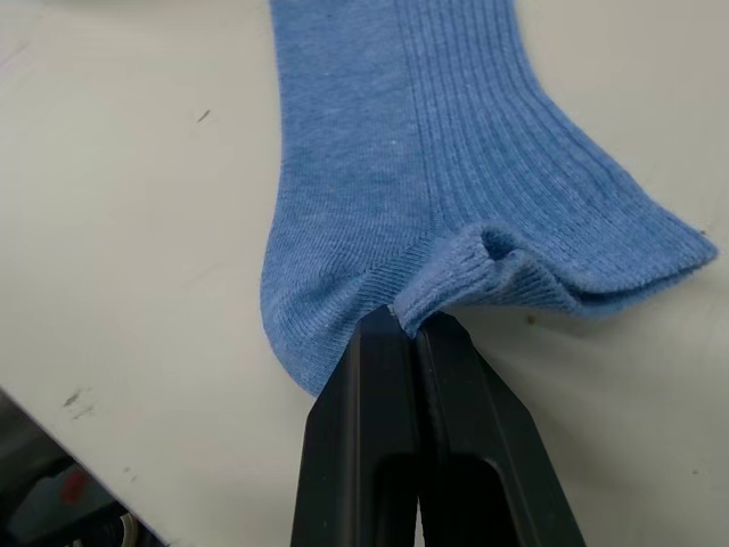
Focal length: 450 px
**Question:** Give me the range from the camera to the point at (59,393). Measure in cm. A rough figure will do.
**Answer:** 12

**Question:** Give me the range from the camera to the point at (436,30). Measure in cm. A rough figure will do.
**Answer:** 13

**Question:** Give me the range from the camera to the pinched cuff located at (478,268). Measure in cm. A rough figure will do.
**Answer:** 8

